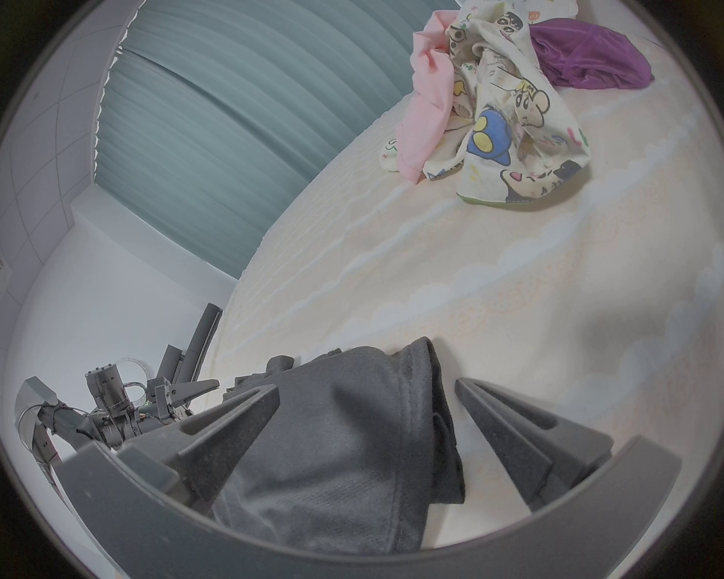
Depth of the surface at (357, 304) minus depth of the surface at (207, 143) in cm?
-90.7 centimeters.
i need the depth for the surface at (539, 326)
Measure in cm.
6.5 centimeters.
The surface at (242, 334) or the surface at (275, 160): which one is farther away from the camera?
The surface at (275, 160).
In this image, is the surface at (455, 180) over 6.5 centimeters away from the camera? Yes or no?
Yes.
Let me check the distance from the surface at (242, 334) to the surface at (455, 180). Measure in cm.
48.9 centimeters.
